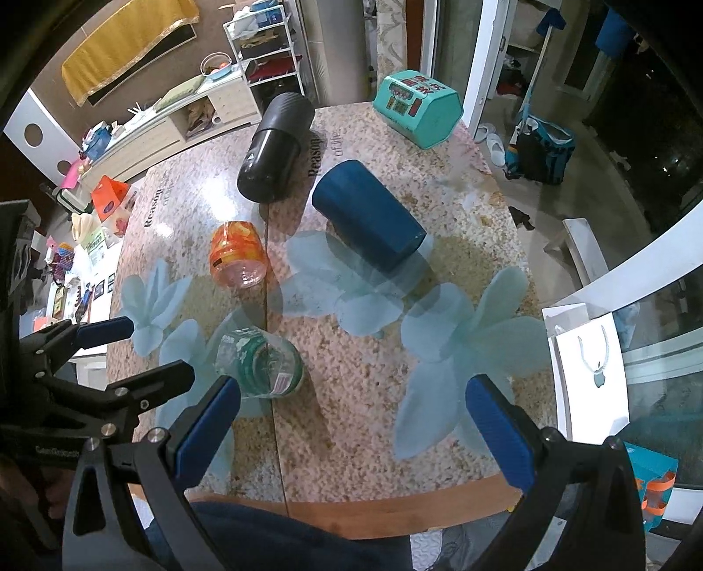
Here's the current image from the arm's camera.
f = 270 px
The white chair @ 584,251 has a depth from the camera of 803 millimetres.
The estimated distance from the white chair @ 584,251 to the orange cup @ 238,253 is 1211 millimetres.
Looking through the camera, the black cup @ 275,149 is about 287 millimetres away.
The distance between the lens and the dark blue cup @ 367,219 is 251 millimetres.
